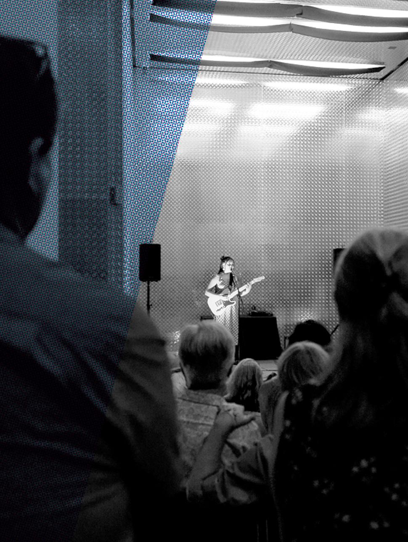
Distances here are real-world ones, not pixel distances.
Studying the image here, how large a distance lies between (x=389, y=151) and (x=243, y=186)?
2364mm

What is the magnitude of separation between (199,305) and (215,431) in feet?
21.8

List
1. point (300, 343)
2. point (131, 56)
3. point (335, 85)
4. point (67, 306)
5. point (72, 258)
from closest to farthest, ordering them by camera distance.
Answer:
point (67, 306), point (72, 258), point (131, 56), point (300, 343), point (335, 85)

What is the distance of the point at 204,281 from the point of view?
26.8 feet

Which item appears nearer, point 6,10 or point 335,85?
point 6,10

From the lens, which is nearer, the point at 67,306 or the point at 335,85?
the point at 67,306

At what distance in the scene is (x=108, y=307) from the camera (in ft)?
1.31

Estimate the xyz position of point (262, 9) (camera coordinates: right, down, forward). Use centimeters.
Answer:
(63, -282, 580)

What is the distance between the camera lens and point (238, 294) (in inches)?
287

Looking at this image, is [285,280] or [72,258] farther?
[285,280]

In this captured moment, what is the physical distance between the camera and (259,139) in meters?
8.39

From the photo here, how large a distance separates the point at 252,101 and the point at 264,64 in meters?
1.17

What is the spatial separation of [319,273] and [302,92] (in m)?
2.85

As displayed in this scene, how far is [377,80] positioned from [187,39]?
8.97 m

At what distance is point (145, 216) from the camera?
0.47 meters

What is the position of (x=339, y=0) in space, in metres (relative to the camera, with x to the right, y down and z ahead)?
(1.52, -3.05, 6.08)

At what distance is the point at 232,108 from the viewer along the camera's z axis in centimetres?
834

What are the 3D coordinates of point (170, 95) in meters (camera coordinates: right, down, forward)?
(-0.03, -0.16, 0.49)

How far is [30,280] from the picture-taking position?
1.30ft

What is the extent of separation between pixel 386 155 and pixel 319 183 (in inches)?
46.5

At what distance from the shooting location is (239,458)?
54.4 inches

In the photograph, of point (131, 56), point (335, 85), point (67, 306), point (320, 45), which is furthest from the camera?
point (335, 85)

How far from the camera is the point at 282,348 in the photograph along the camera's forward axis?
7.82 m
